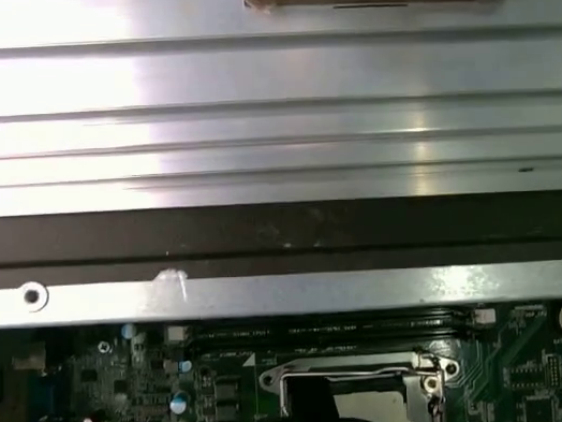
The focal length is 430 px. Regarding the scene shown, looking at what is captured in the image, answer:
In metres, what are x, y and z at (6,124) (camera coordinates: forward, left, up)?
(0.247, 0.158, 0.050)

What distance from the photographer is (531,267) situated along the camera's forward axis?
0.230 ft

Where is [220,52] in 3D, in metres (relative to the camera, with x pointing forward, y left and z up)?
(0.252, 0.035, 0.092)

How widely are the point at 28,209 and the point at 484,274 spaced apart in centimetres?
25.0

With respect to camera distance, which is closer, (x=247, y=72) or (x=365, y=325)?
(x=365, y=325)

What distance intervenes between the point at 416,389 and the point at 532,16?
227 millimetres

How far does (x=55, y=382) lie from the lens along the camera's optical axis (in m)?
0.207

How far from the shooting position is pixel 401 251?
7.0 centimetres

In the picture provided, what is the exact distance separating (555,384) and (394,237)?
21.0 centimetres

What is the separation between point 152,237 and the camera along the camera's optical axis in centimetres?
6.9

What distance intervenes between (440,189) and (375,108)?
0.062 meters

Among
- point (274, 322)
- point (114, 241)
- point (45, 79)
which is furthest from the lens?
point (45, 79)

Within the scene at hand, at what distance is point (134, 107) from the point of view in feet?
0.819

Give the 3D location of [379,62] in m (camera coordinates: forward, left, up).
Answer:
(0.255, -0.058, 0.087)

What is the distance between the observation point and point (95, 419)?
20.2 centimetres

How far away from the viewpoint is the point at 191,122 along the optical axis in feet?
0.829

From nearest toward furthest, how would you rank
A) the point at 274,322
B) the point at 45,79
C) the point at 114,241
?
the point at 114,241 → the point at 274,322 → the point at 45,79

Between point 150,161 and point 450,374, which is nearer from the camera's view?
point 450,374

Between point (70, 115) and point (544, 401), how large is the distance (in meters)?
0.304

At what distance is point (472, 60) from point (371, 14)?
66 millimetres

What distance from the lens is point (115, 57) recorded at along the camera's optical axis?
9.83 inches

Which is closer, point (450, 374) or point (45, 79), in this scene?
point (450, 374)

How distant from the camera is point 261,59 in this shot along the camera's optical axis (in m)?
0.253
